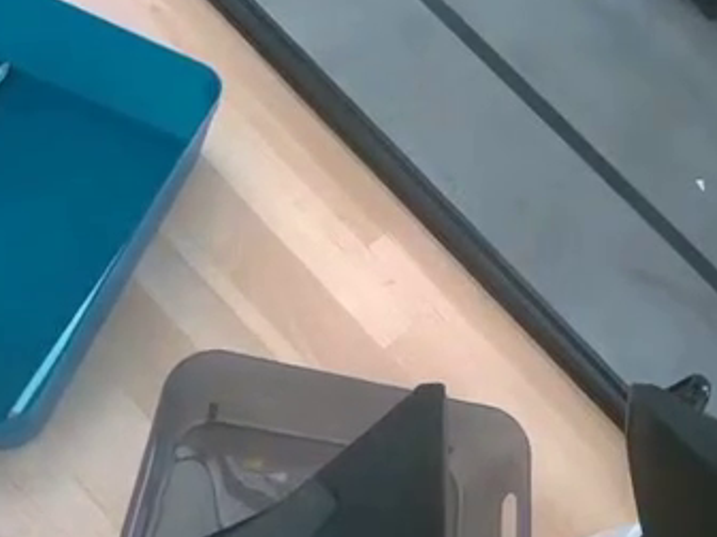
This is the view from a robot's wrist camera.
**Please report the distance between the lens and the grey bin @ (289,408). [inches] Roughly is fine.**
16 inches from the camera.

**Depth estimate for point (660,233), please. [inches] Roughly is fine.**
It's about 74 inches away.

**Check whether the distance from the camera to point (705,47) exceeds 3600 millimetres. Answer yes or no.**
no

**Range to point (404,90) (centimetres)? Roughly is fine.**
Somewhere near 186 centimetres.

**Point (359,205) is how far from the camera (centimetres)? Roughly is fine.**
I'd say 53 centimetres.

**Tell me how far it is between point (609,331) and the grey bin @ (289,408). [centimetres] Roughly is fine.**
Approximately 142 centimetres.

